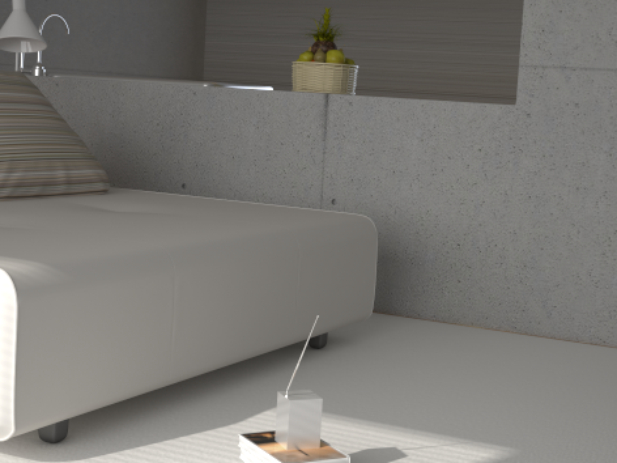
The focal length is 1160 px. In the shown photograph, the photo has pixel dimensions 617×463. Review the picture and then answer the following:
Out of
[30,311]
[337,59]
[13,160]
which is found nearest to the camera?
[30,311]

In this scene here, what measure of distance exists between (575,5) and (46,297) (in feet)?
9.44

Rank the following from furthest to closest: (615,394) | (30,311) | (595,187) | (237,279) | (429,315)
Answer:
(429,315), (595,187), (615,394), (237,279), (30,311)

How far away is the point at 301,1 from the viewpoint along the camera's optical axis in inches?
399

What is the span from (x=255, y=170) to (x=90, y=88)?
1086 millimetres

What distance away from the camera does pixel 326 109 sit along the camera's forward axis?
5.51m

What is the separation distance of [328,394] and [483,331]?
1.43 m

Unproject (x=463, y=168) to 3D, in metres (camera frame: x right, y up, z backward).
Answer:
(0.70, 0.29, -5.20)

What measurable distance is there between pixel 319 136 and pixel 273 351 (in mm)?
1390

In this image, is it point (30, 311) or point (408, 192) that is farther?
point (408, 192)

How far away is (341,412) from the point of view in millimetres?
3671

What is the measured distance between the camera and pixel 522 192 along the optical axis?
508 centimetres

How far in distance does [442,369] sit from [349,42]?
19.7 ft

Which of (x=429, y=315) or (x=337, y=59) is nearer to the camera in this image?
(x=429, y=315)

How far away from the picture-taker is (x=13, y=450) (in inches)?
124

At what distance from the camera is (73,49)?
9.05 meters

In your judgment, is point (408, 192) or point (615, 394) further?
point (408, 192)

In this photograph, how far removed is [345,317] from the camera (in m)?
4.55

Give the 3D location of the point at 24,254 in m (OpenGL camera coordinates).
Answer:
(-0.76, -0.06, -3.15)

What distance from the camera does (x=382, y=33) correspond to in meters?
9.78

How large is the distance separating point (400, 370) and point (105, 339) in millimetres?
1422

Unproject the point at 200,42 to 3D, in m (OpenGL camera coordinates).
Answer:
(-0.98, 1.72, -10.57)

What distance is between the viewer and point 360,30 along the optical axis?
9880 mm
